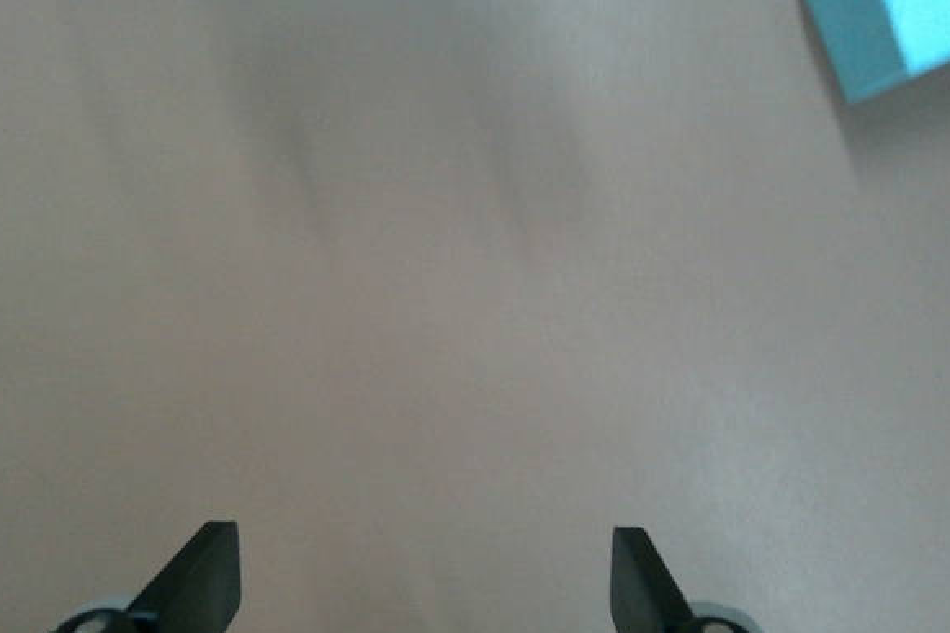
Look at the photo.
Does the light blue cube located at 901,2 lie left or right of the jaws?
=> right
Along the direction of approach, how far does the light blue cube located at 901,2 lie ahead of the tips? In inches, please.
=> 2.3
